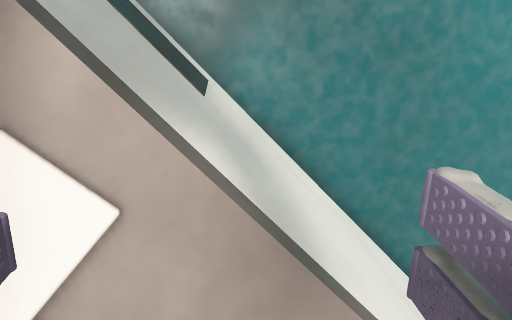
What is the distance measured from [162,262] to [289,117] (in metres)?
0.82

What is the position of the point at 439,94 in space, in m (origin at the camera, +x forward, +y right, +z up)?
(1.210, 0.525, 0.187)

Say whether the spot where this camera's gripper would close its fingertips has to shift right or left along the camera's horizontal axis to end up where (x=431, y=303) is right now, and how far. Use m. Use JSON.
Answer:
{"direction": "right", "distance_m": 0.061}

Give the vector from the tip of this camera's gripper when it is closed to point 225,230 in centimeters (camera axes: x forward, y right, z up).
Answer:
(29.6, -2.0, -4.7)

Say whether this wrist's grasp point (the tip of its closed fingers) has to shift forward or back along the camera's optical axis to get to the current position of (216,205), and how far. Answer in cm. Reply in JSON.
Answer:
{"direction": "forward", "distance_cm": 28.6}

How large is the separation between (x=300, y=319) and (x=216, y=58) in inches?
32.21

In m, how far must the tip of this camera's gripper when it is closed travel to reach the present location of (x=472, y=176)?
0.07

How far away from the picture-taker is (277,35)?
112.5 centimetres

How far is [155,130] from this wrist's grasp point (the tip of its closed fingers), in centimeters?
27.5

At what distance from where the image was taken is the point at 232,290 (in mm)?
447

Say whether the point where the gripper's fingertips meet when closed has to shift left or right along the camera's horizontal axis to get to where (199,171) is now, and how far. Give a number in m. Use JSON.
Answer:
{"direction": "left", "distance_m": 0.043}

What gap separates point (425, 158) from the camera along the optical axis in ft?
4.17

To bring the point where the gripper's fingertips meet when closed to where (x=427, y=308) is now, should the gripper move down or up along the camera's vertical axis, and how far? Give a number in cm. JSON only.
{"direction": "down", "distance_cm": 2.0}

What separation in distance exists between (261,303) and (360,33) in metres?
0.89

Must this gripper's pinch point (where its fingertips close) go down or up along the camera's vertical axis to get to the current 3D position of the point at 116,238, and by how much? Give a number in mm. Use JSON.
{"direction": "down", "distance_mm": 54}

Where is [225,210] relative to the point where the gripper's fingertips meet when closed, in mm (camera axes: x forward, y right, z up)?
(289, -20, -27)

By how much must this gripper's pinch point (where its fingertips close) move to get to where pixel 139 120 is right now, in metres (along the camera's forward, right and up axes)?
(0.254, -0.095, 0.059)

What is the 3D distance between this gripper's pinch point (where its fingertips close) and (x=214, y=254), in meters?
0.31

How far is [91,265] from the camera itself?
0.42 meters

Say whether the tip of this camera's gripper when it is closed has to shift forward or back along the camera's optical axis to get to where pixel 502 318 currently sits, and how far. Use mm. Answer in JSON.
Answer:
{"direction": "back", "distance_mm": 28}
